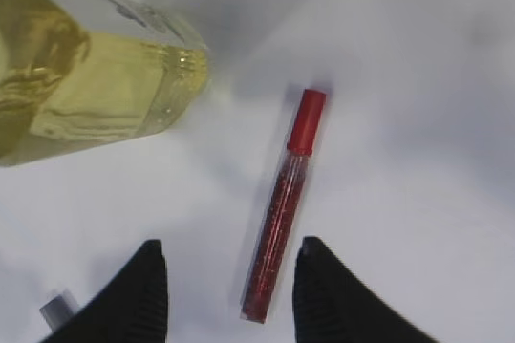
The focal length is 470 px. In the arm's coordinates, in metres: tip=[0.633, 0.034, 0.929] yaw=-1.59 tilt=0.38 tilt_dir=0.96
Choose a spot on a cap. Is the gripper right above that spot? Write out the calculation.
Cap: pixel (301, 141)
Going straight down, the gripper lands at: (301, 152)
Offset right in the image ~ 0.000 m
Offset up in the image ~ 0.005 m
Image right, in the arm's axes = (cos(yaw), sin(yaw)) = (cos(-1.59), sin(-1.59)) = (-0.019, -1.000)
Image up, in the arm's axes = (-sin(yaw), cos(yaw)) = (1.000, -0.019)
Move = offset right * image right + offset up * image up = 0.000 * (-0.019, -1.000) + 0.005 * (1.000, -0.019) = (0.005, 0.000) m
Goal = tip + move = (0.633, 0.034) + (0.005, 0.000) = (0.638, 0.034) m
Distance to move = sqrt(0.005**2 + 0.000**2) = 0.005 m
Lined up (within 0.02 m)? 0.005 < 0.02, so yes
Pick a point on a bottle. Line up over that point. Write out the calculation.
Bottle: pixel (46, 65)
Going straight down, the gripper lands at: (301, 152)
Offset right in the image ~ -0.062 m
Offset up in the image ~ 0.046 m
Image right, in the arm's axes = (cos(yaw), sin(yaw)) = (cos(-1.59), sin(-1.59)) = (-0.019, -1.000)
Image up, in the arm's axes = (-sin(yaw), cos(yaw)) = (1.000, -0.019)
Move = offset right * image right + offset up * image up = -0.062 * (-0.019, -1.000) + 0.046 * (1.000, -0.019) = (0.047, 0.061) m
Goal = tip + move = (0.633, 0.034) + (0.047, 0.061) = (0.680, 0.095) m
Distance to move = sqrt(0.047**2 + 0.061**2) = 0.077 m
Lined up before moving (within 0.02 m)? 0.077 >= 0.02, so no
